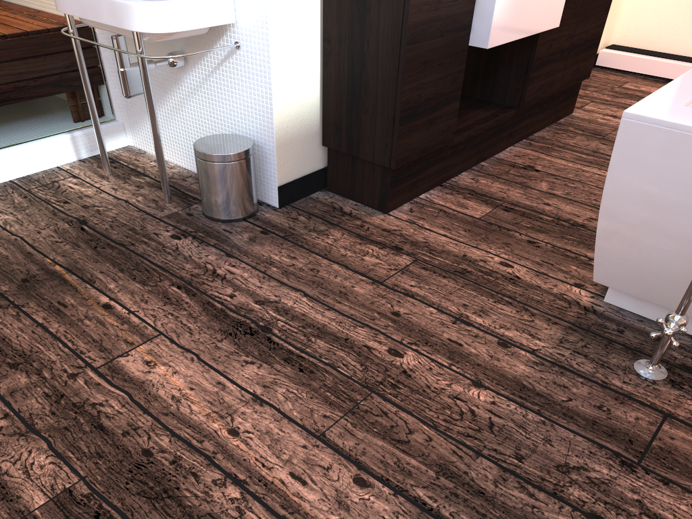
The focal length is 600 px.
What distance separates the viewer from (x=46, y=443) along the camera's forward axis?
1392 millimetres

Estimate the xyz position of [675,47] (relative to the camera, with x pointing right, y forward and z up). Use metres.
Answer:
(2.34, 4.26, 1.68)

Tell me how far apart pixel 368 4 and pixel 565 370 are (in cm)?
133

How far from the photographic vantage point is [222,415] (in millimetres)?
1475

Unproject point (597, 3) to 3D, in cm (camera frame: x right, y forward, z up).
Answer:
(127, 304, 142)

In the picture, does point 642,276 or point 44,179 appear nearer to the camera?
point 642,276

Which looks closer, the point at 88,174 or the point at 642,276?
the point at 642,276

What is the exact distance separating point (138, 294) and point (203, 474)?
744 mm

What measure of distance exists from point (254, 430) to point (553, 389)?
2.57 feet

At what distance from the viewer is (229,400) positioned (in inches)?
59.7

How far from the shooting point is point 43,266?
2.00m

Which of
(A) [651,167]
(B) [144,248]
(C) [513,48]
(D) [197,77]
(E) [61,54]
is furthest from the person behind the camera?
(C) [513,48]

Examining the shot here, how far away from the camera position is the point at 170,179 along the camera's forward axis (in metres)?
2.60

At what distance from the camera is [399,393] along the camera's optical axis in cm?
155

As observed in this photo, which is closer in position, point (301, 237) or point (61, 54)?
point (301, 237)

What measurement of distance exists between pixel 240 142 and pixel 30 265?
0.84m

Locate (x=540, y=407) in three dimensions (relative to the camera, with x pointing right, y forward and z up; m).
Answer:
(0.50, 1.53, -0.32)

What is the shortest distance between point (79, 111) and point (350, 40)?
4.42ft

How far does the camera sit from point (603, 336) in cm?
177

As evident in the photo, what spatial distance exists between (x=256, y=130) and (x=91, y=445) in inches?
51.8

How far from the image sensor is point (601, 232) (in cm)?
166

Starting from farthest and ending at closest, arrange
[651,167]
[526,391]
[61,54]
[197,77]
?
[61,54] > [197,77] > [526,391] > [651,167]

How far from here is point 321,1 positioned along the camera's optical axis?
212 centimetres
